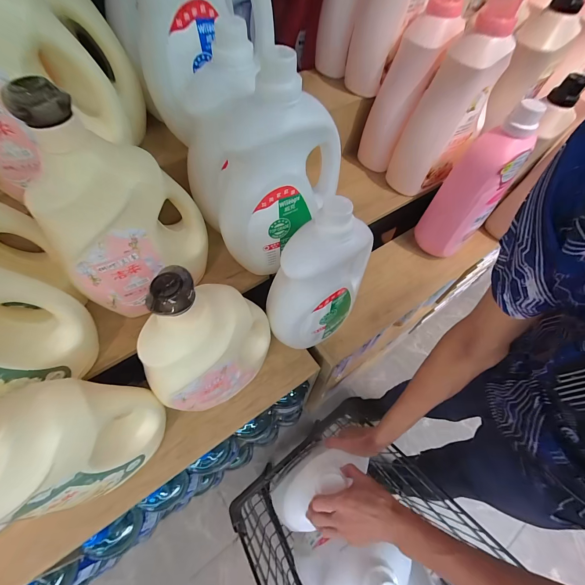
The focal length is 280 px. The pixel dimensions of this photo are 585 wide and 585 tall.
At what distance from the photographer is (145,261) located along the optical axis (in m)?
0.45

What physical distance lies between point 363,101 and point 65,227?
2.396ft

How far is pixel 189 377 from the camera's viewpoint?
401mm

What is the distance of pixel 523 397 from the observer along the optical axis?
1.313 ft

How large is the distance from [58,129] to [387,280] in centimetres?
71.2

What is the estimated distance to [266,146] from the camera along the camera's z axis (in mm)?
376

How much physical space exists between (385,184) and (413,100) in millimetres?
197

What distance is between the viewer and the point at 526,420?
0.39 m

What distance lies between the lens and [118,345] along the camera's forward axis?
511 mm

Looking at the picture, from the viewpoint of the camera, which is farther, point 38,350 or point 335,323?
point 335,323

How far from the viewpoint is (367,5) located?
2.135 feet

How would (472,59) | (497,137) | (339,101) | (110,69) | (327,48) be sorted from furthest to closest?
(327,48), (339,101), (497,137), (472,59), (110,69)

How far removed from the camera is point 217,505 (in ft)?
3.57

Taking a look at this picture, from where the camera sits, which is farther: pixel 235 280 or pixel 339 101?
pixel 339 101

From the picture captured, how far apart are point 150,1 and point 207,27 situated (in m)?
0.10

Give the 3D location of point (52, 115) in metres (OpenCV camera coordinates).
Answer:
(-0.256, -0.188, 0.298)

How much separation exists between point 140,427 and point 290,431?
82.0 centimetres

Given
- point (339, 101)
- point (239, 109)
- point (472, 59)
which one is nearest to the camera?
point (239, 109)

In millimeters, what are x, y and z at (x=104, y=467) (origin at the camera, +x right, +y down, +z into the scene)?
(-279, 260, 415)

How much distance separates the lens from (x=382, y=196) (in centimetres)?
74.3

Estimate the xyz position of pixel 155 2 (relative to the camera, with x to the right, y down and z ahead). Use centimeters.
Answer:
(-21.2, -44.6, 43.1)

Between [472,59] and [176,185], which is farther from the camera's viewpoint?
[472,59]

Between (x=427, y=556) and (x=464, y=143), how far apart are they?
0.81 meters
